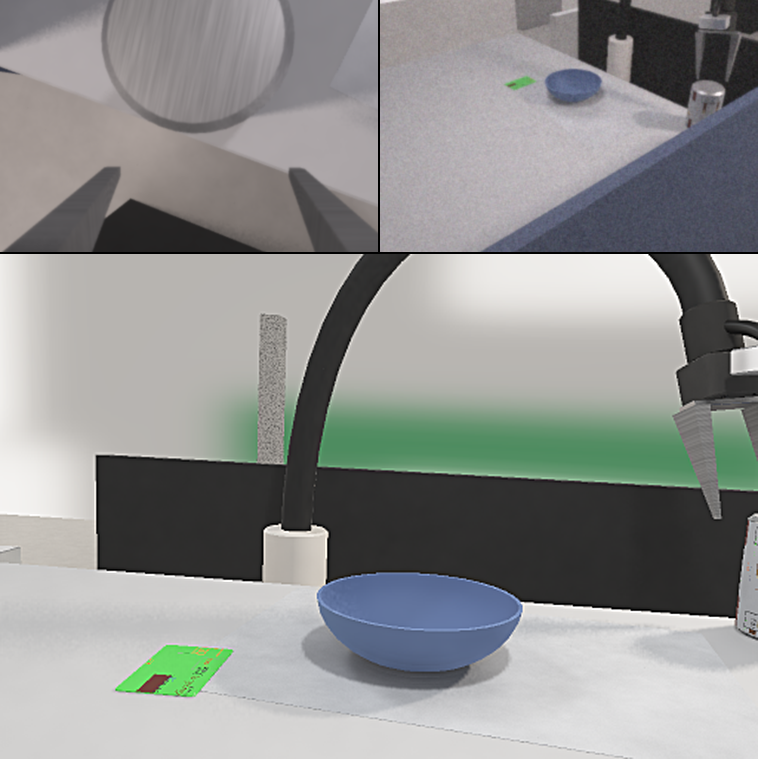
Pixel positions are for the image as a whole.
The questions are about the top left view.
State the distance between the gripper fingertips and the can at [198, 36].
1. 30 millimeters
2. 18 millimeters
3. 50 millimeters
3
